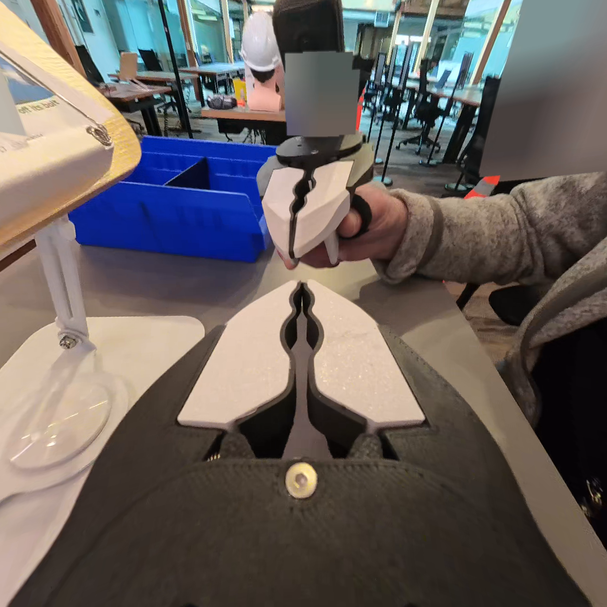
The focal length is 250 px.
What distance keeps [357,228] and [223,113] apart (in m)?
1.643

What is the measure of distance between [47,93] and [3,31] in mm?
49

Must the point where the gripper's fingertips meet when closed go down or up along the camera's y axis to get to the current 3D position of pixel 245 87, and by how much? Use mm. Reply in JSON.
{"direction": "up", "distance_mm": 1347}

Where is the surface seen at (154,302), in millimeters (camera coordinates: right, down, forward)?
(-174, -1, 298)

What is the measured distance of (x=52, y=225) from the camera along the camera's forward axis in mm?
155

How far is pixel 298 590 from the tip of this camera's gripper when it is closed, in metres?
0.118

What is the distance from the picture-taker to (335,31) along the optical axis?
0.540 feet

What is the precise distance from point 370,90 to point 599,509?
6.197 metres

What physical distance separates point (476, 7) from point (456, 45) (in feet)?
2.236

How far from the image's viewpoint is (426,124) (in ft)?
12.977

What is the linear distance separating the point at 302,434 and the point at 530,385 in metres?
0.228

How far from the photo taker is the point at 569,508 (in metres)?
0.175

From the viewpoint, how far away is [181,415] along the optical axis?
0.211 ft

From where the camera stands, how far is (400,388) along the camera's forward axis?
0.071 m

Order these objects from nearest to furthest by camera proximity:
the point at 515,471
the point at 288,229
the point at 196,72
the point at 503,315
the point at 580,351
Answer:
1. the point at 288,229
2. the point at 515,471
3. the point at 580,351
4. the point at 503,315
5. the point at 196,72

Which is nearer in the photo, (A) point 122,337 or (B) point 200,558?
(B) point 200,558

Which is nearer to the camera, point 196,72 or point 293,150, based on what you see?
point 293,150

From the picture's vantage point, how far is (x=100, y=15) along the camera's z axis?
4.786m

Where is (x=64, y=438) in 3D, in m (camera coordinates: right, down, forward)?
(-0.171, 0.097, 0.182)

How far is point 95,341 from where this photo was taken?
25.2 centimetres

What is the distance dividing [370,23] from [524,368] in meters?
7.165

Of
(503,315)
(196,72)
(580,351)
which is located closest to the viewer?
(580,351)

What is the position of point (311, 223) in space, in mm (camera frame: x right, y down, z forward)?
(5, -47, 150)

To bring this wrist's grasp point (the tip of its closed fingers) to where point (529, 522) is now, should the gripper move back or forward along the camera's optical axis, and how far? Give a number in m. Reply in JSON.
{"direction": "back", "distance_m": 0.096}

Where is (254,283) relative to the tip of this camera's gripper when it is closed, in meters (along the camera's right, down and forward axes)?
(-0.064, -0.016, 0.189)

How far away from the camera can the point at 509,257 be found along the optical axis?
0.333 meters

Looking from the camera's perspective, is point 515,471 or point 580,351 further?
point 580,351
